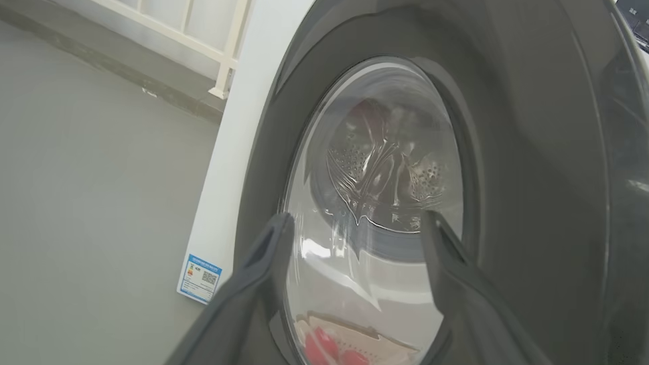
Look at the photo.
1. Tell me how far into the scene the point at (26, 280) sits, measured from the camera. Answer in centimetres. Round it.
64 centimetres
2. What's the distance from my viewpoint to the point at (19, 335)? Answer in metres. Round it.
0.57 metres
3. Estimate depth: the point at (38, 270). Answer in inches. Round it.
26 inches
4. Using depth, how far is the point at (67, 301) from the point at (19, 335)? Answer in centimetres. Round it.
9 centimetres
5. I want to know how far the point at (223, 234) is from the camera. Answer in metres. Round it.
0.62 metres
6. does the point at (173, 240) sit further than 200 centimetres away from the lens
no
